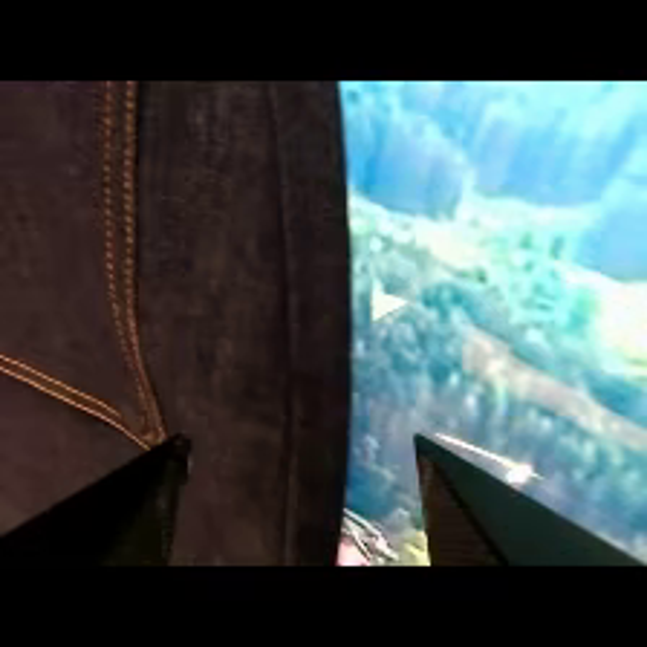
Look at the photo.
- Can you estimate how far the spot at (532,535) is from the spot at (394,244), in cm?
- 8.0 cm
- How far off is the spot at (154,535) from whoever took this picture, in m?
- 0.142 m
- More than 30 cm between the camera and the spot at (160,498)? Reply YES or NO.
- NO
